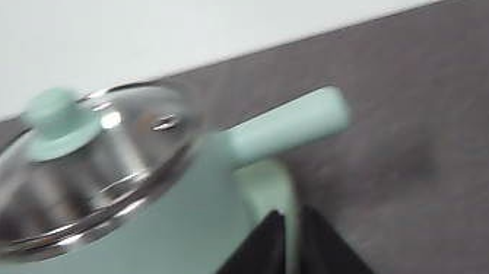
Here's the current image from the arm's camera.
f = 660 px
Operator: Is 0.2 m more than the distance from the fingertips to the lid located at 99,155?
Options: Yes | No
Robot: No
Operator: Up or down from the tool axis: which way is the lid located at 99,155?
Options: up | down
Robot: down
